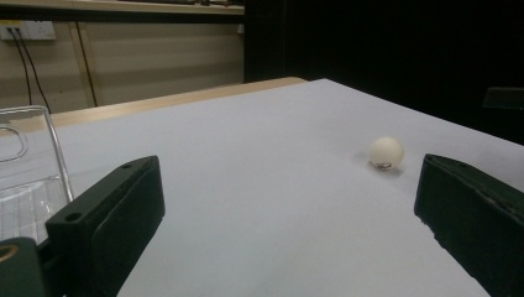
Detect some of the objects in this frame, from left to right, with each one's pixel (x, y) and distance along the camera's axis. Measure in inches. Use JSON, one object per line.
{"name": "white power socket", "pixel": [27, 30], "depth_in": 43.0}
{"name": "clear plastic container", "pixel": [35, 185], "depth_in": 9.9}
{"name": "white ping pong ball", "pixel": [387, 152], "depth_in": 12.3}

